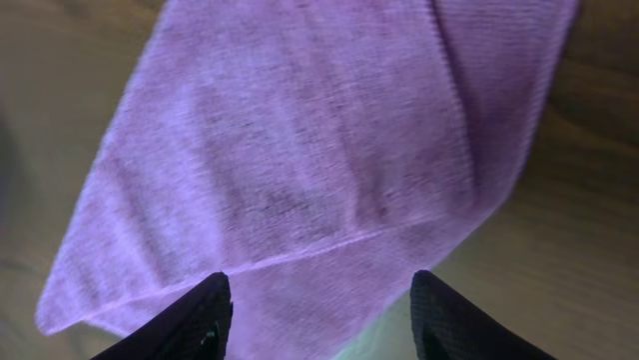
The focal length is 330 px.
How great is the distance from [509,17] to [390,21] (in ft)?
0.140

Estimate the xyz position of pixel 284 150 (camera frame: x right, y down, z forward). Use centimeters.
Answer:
(-1.6, -1.3, 15.5)

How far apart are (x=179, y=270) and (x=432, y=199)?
147mm

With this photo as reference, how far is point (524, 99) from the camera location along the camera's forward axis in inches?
4.70

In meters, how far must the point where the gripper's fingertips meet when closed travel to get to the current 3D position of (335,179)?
0.064

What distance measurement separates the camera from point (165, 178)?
0.183 metres

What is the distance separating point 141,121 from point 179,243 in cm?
7.3

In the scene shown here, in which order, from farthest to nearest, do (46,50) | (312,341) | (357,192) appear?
(46,50) → (312,341) → (357,192)

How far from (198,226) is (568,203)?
17.1 cm

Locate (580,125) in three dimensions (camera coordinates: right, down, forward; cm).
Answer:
(9.4, -1.9, 11.5)

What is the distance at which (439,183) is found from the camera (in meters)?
0.134

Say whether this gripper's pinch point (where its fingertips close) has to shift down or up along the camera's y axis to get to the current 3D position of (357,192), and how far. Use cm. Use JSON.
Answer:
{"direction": "up", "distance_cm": 2.9}

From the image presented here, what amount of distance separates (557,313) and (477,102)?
8.9cm

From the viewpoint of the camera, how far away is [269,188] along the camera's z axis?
16.1cm

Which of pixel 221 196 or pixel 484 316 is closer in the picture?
pixel 484 316

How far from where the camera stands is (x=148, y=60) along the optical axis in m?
0.174

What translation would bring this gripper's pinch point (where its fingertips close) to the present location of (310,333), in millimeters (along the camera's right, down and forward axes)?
(-3, 45, 71)

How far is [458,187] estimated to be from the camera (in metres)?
0.132

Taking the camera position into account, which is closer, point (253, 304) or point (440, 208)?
point (440, 208)

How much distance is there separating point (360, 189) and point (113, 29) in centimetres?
16.4

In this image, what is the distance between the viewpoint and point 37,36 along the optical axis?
0.201 m

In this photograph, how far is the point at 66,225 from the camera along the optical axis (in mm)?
220

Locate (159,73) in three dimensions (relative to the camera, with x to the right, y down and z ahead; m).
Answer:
(-0.085, -0.056, 0.173)

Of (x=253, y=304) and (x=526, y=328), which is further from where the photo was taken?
(x=253, y=304)

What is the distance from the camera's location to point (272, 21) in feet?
0.480

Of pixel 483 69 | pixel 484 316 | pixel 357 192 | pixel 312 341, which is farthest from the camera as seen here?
pixel 312 341

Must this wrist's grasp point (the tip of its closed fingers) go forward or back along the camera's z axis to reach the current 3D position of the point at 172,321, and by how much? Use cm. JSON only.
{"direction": "back", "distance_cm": 3.0}
